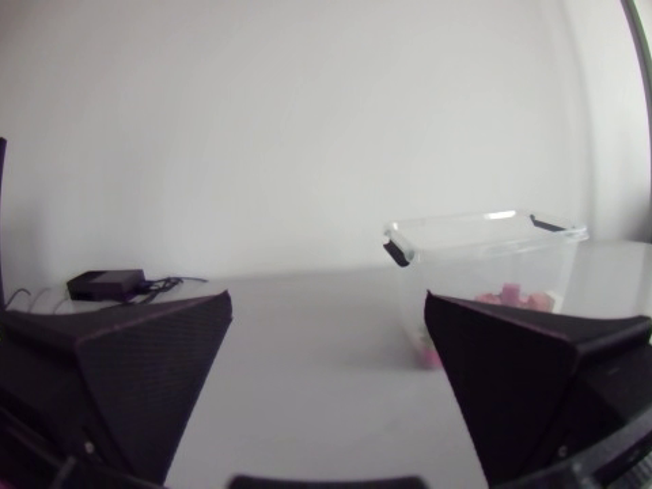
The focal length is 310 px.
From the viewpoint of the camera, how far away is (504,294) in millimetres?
385

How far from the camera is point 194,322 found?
7.8 cm

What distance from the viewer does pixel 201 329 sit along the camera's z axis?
0.082 metres

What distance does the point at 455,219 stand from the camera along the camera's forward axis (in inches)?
19.96

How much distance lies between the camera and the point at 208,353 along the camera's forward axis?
86 mm

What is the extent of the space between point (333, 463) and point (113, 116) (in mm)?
985

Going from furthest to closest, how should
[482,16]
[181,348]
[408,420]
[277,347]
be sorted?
[482,16] > [277,347] > [408,420] > [181,348]

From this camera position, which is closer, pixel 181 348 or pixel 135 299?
pixel 181 348

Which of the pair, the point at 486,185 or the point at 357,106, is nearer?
the point at 357,106

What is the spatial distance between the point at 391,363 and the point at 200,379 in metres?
0.379

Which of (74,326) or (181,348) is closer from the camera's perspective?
(74,326)

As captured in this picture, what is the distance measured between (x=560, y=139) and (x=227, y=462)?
113.3 centimetres

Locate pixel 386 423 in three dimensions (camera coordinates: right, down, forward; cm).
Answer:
(6.7, 20.2, 30.1)

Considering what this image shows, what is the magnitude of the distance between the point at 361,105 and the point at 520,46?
57.6 cm

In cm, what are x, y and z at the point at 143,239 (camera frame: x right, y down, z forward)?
(-53.8, -0.5, 79.6)

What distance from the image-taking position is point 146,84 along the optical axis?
26.93 inches

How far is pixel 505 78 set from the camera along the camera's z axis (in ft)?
2.276

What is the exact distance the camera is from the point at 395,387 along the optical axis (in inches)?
14.09

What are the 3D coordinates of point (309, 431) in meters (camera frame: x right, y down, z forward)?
(-0.019, 0.211, 0.301)

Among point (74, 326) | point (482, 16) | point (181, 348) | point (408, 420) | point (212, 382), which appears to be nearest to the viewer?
point (74, 326)

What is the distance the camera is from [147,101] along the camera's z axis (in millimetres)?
697

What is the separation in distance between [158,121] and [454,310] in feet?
2.891

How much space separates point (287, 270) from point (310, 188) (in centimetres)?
23.0
